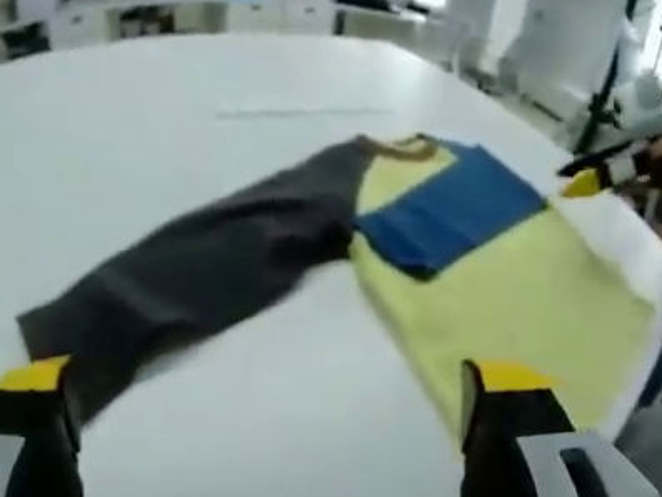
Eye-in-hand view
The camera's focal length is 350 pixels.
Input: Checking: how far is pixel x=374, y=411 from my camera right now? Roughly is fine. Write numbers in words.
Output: Twenty-one centimetres
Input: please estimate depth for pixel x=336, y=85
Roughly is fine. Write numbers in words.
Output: Sixty-three centimetres
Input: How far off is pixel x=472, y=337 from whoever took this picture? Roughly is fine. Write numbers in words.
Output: Twenty-six centimetres
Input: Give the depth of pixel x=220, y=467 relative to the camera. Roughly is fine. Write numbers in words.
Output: Sixteen centimetres
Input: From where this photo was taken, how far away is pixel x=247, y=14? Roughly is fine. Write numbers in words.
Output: One hundred eighty-nine centimetres
